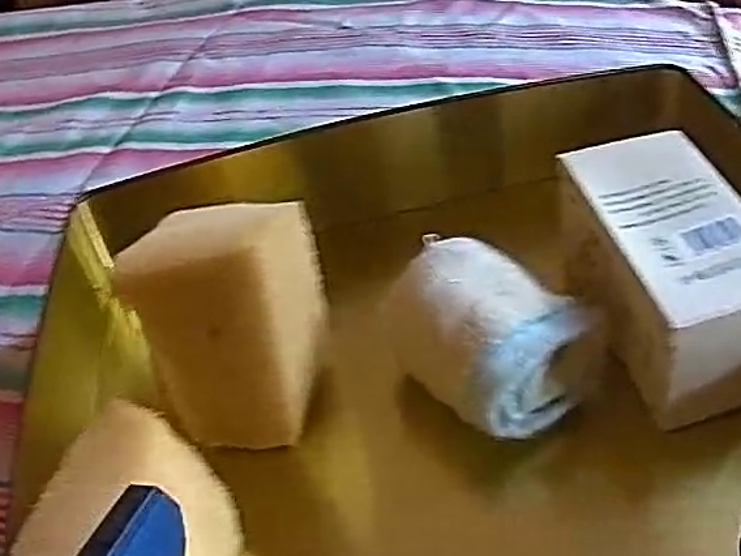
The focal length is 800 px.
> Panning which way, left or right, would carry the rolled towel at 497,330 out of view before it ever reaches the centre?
left
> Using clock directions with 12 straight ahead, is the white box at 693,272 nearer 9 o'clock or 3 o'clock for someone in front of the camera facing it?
9 o'clock
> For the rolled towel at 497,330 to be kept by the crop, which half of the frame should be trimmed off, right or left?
left
